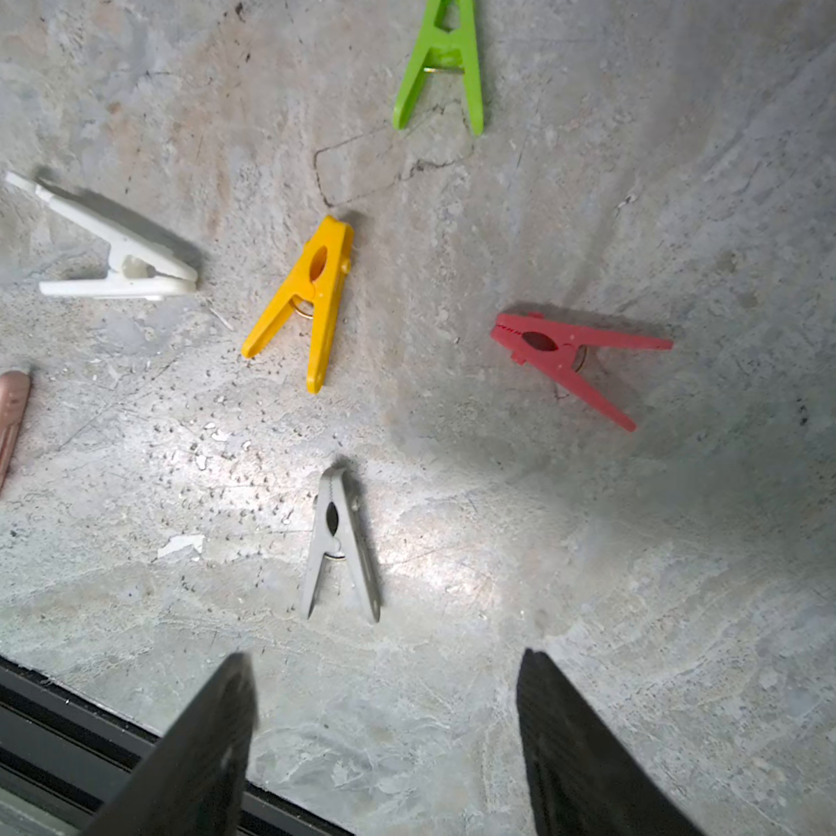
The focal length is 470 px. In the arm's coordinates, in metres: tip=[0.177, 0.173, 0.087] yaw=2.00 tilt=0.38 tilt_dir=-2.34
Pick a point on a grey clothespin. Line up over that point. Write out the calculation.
Grey clothespin: pixel (340, 546)
Where the gripper would land: (411, 528)
Offset right in the picture ≈ -0.026 m
Offset up in the picture ≈ -0.007 m
Picture right, in the arm's axes = (cos(yaw), sin(yaw)) = (cos(2.00), sin(2.00)) = (-0.416, 0.909)
Picture up, in the arm's axes = (-sin(yaw), cos(yaw)) = (-0.909, -0.416)
Move = offset right × picture right + offset up × picture up = -0.026 × (-0.416, 0.909) + (-0.007) × (-0.909, -0.416) = (0.017, -0.021) m
New position = tip + move = (0.177, 0.173) + (0.017, -0.021) = (0.194, 0.152) m
Distance to move = √(0.017² + (-0.021)²) = 0.027 m
Lined up before the move (within 0.02 m)? 0.027 ≥ 0.02, so no
